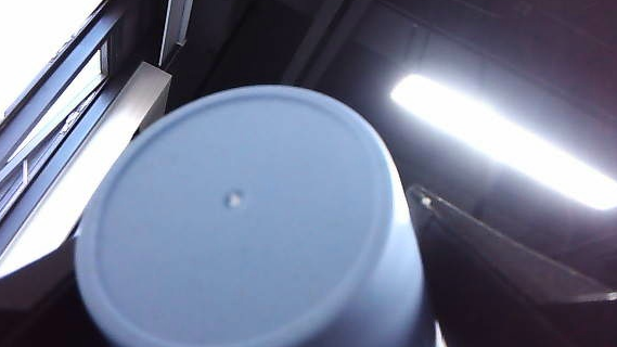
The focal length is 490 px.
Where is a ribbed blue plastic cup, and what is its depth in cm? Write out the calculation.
Location: (246, 238)
Edge pixels: (81, 225), (410, 225)
Size in pixels = 410 − 81 = 329 px
Real size ≈ 5.7 cm
Distance = focal length × real size ÷ size in pixels = 490 × 5.7 ÷ 329 = 8.5 cm
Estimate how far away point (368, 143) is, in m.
0.089
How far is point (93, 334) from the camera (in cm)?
9.4
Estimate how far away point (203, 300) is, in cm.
7.4
